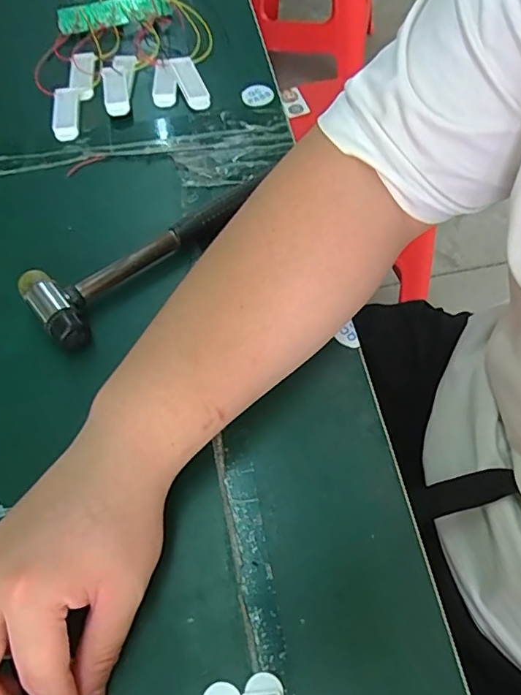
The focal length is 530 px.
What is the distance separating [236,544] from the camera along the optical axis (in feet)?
0.913

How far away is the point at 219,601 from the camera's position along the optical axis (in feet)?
0.862

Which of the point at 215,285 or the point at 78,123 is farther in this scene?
the point at 78,123

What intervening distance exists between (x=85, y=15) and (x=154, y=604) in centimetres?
53.0

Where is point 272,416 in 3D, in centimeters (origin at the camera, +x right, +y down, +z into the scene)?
(0.7, 4.3, 31.8)

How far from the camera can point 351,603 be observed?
26.2 centimetres

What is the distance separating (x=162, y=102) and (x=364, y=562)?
40.7cm

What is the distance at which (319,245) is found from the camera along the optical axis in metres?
0.297

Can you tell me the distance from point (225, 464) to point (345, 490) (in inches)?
2.79

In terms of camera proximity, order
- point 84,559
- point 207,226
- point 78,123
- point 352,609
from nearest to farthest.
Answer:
point 84,559
point 352,609
point 207,226
point 78,123

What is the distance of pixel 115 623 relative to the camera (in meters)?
0.238

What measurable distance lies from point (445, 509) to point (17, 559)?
258mm

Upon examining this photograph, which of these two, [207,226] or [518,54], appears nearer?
[518,54]

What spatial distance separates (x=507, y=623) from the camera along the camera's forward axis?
31.3cm

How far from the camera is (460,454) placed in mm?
353

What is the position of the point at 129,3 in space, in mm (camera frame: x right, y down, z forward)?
(-124, -325, 540)

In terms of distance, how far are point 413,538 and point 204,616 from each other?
0.118 metres

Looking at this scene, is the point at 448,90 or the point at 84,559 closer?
the point at 84,559

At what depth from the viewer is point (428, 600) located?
261 millimetres

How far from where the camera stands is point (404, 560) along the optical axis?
27.1cm

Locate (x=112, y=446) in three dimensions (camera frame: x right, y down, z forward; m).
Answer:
(-0.072, 0.050, 0.257)

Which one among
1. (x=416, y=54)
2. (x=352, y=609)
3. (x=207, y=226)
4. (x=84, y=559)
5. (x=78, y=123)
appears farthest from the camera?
(x=78, y=123)

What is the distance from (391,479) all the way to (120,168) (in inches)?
12.72
